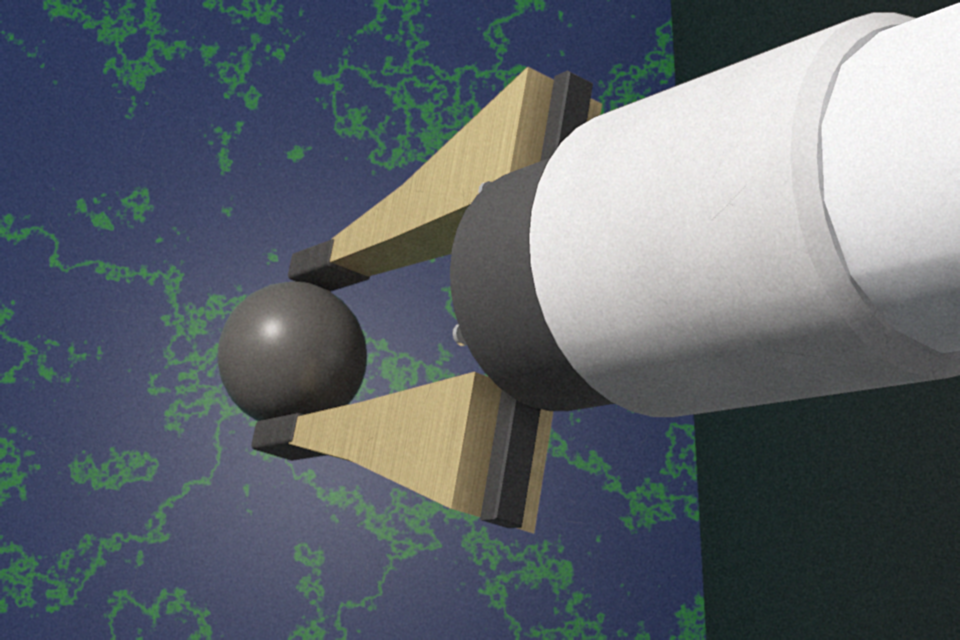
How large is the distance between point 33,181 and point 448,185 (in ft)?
4.212

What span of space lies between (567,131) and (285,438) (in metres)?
0.119

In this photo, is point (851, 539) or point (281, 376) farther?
point (851, 539)

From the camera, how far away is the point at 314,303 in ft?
1.463

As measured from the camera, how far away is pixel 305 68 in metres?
1.621

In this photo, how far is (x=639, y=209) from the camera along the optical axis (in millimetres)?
292

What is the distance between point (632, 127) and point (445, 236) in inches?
4.40

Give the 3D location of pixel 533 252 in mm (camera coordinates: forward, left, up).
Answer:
(317, -11, 13)

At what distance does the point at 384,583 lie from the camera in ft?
4.972

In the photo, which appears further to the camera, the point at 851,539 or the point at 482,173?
the point at 851,539

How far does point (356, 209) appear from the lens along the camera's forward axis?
159.0 cm

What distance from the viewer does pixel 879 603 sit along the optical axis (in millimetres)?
831

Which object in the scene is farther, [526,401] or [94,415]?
[94,415]

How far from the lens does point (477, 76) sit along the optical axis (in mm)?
1618

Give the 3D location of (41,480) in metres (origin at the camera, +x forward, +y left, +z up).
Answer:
(1.538, 0.423, -0.155)

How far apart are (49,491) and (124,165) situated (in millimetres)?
332

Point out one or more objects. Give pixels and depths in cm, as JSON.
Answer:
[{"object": "ball", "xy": [291, 352], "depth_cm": 43.8}]

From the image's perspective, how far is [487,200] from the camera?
34.8 centimetres
